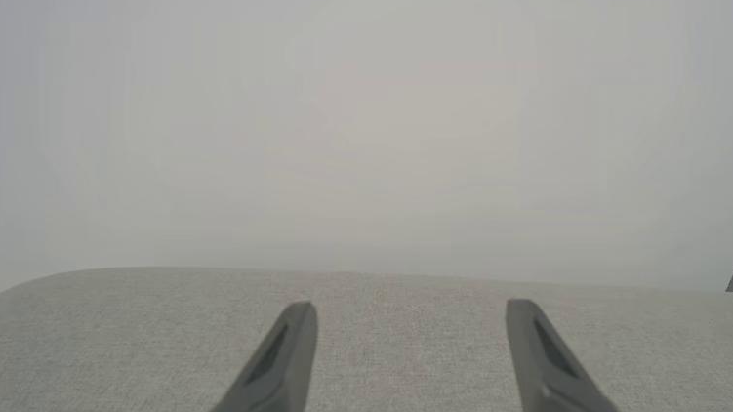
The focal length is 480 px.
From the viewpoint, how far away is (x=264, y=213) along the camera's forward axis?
2.197ft

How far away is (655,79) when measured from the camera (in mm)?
562

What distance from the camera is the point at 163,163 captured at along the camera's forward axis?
25.66 inches

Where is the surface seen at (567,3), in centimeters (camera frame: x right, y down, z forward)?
(22.9, -23.1, 53.7)

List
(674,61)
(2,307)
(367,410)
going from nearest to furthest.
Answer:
1. (367,410)
2. (2,307)
3. (674,61)

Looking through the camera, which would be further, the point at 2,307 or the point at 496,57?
the point at 496,57

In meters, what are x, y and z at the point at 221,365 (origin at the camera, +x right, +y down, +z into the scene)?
(-0.093, 0.103, 0.312)

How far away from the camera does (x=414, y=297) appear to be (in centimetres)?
39.8

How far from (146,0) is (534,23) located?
1.443 ft

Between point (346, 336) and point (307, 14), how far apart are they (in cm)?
38.7

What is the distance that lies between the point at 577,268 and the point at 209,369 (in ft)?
1.790

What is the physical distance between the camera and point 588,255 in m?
0.663

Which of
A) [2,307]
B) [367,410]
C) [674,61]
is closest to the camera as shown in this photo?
[367,410]

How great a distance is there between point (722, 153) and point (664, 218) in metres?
0.111

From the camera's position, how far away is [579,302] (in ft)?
1.281

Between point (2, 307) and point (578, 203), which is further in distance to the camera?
point (578, 203)

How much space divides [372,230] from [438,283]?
25.7cm

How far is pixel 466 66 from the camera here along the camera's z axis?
22.61 inches

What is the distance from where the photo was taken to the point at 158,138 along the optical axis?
0.639 m

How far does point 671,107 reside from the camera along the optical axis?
57.4 centimetres

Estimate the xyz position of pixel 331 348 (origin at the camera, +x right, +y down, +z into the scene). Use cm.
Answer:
(-2.4, 9.8, 32.7)

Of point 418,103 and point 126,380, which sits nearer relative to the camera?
point 126,380

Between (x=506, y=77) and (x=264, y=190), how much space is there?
0.342 metres
